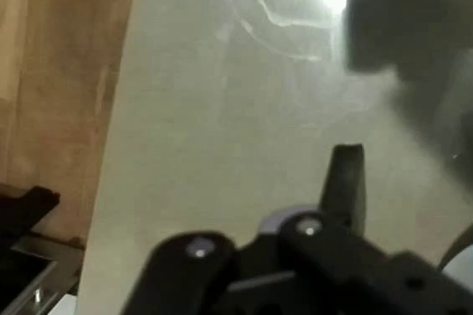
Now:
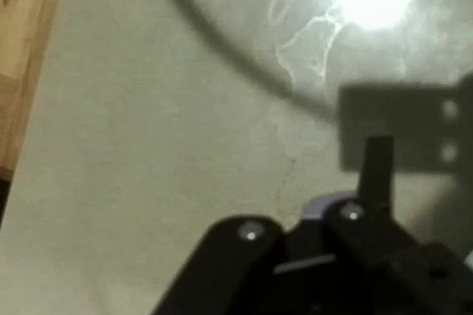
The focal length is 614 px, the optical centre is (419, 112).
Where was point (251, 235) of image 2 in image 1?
on the gripper
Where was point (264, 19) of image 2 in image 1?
[265, 128]
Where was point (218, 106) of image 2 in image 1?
[237, 191]
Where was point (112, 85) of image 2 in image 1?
[156, 183]
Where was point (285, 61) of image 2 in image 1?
[284, 156]
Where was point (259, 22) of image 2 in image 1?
[262, 130]
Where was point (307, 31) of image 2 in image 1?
[298, 134]
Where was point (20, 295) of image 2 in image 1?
out of view
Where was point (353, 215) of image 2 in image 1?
on the gripper
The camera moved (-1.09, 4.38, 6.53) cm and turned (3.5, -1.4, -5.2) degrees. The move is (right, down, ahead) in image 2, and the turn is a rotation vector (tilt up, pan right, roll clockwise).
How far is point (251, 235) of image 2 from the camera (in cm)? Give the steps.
In image 1: it moves with the camera, so can't triangulate
Depth by eye ≈ 11.2 cm
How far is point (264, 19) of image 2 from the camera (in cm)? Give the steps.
In image 1: (265, 128)
Lens distortion: small
With the camera's turn undone = (265, 128) rotated by (-3.5, 1.4, 5.2) degrees = (278, 152)
Disparity in y = 152 - 19 = 133 px
Pixels from centre = 152 - 112 = 40 px
Depth = (focal length × move down - pixels from centre × move ahead) / disparity = (614 × 4.38 - 40 × 6.53) / 133 = (2689.32 - 261.2) / 133 = 2428.12 / 133 = 18.3 cm
